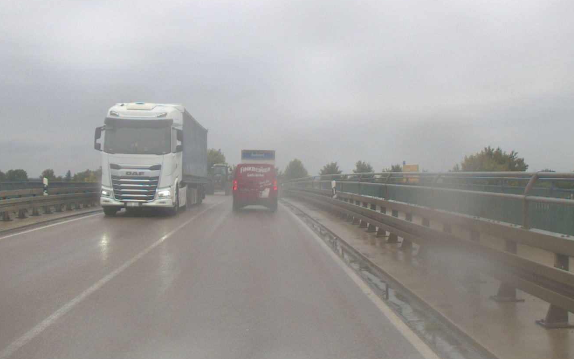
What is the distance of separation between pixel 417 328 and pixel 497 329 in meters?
0.78

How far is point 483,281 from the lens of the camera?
9.09m

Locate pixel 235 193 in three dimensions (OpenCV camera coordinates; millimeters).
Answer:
(-2041, 528, 27699)

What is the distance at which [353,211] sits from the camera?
18.9m

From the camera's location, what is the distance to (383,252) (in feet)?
40.8

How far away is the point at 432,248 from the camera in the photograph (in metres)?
12.1

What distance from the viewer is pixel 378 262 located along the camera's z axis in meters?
11.4

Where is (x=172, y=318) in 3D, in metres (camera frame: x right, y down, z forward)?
(-1.18, 1.35, 7.24)

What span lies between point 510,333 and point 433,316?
1144 mm

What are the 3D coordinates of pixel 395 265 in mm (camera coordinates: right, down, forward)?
(1646, 1245, 10731)

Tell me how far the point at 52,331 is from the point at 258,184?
836 inches

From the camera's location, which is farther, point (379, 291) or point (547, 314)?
point (379, 291)

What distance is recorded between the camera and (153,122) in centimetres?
2440

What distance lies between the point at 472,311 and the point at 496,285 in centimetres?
158

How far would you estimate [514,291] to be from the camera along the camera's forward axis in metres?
7.94

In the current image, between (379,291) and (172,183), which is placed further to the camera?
(172,183)

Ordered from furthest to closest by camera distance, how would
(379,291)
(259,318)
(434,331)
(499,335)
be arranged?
1. (379,291)
2. (259,318)
3. (434,331)
4. (499,335)

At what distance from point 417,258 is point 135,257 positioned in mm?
4772

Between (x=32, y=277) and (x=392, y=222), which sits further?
(x=392, y=222)

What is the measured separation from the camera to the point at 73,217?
22.9 m

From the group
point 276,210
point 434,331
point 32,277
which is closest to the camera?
point 434,331

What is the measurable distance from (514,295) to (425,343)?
2.25 m

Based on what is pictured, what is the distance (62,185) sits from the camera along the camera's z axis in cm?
2870
